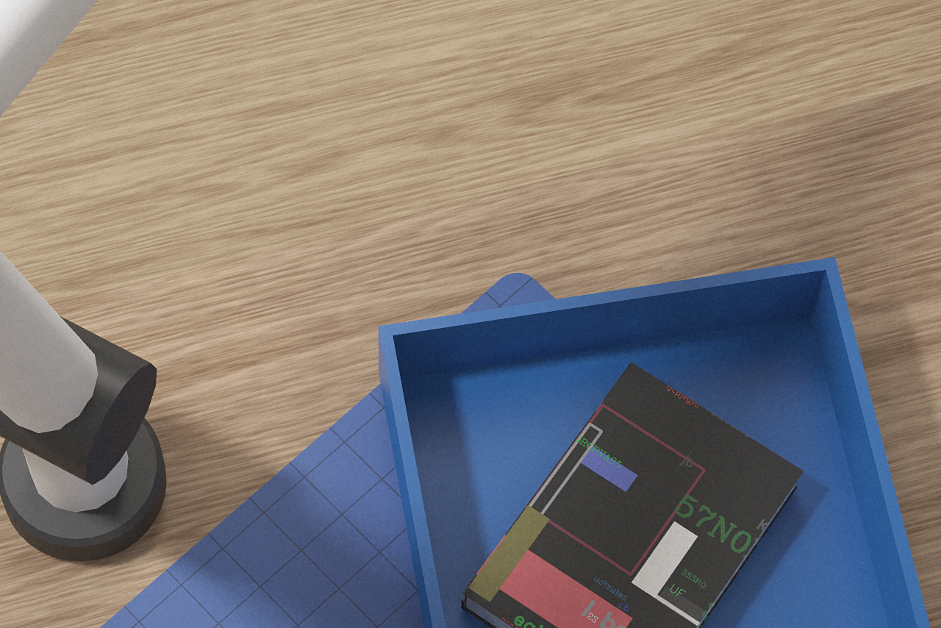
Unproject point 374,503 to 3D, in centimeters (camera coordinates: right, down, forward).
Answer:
(-6.2, 12.3, 180.2)

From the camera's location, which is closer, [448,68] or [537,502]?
[537,502]

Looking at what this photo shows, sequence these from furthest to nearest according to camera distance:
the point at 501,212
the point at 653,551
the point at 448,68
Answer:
the point at 448,68
the point at 501,212
the point at 653,551

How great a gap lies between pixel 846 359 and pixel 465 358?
0.248 metres

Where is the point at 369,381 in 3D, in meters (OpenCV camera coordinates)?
(-0.067, 0.045, 1.839)

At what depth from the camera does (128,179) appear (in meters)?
2.787

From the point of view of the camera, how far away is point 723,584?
5.745 feet

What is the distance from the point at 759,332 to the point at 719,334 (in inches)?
1.07

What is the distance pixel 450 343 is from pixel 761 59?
3.759 ft

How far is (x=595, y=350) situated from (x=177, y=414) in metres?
0.280

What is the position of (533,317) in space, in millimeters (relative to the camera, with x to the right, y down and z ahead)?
(40, 2, 1783)

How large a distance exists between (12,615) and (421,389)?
0.303 meters

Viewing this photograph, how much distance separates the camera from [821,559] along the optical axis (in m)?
1.791

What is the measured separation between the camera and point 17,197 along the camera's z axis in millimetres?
2775

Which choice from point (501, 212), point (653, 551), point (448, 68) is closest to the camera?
point (653, 551)

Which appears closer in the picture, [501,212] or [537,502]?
[537,502]

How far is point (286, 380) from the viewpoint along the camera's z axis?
1.837m

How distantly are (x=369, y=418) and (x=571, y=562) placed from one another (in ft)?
0.569

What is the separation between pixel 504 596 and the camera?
1744mm

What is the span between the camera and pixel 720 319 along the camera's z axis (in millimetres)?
1841

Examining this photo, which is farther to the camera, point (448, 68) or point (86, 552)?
point (448, 68)

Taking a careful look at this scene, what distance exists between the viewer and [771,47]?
2870mm

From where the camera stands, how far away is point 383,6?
9.441ft
